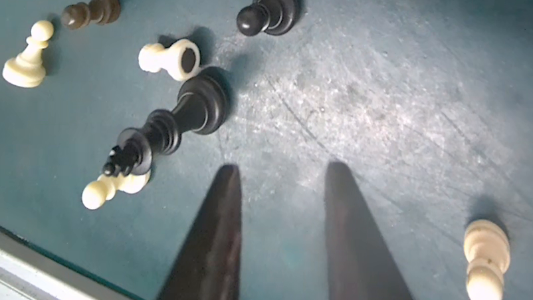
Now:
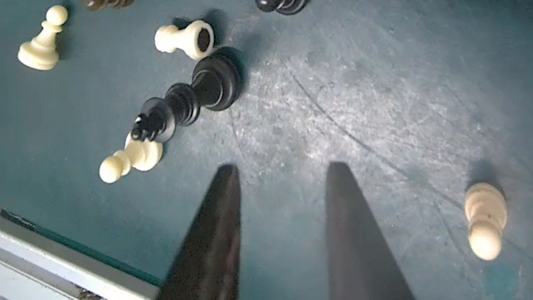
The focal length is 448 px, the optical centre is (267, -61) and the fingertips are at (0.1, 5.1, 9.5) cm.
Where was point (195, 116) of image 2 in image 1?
[176, 145]
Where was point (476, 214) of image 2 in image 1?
[476, 257]
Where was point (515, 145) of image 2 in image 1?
[519, 180]
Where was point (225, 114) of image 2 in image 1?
[213, 137]
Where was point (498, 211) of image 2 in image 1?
[499, 254]
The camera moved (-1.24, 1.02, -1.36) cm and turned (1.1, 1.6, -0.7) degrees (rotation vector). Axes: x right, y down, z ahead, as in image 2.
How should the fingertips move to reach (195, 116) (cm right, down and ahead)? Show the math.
Match in image 1: (176, 145)
Lens distortion: small
Corrected for the turn = (176, 145) rotated by (-1.1, -1.6, 0.7) degrees = (159, 156)
Parallax in y = 156 − 116 = 40 px
Pixels from centre = 156 − (-61) = 217 px
Depth = (focal length × move down − pixels from centre × move ahead) ÷ parallax = (448 × 1.02 − 217 × (-1.36)) ÷ 40 = (456.96 − (-295.12)) ÷ 40 = 752.08 ÷ 40 = 18.8 cm
Right of the camera ≈ -3.1 cm
Down from the camera ≈ 6.9 cm
Offset = (right, down, depth) − fingertips = (-3.1, 6.9, 18.8) − (0.1, 5.1, 9.5) = (-3.2, 1.8, 9.3) cm
Would closing now pinch that exact spot? no
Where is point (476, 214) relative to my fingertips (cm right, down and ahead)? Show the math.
Match in image 1: (476, 257)
Lens distortion: small
Corrected for the turn = (476, 257) rotated by (-1.1, -1.6, 0.7) degrees = (460, 268)
Parallax in y = 268 − 214 = 54 px
Pixels from centre = 268 − (-61) = 329 px
Depth = (focal length × move down − pixels from centre × move ahead) ÷ parallax = (448 × 1.02 − 329 × (-1.36)) ÷ 54 = (456.96 − (-447.44)) ÷ 54 = 904.4 ÷ 54 = 16.7 cm
Right of the camera ≈ 7.8 cm
Down from the camera ≈ 9.6 cm
Offset = (right, down, depth) − fingertips = (7.8, 9.6, 16.7) − (0.1, 5.1, 9.5) = (7.7, 4.5, 7.2) cm
Would closing now pinch that exact spot? no
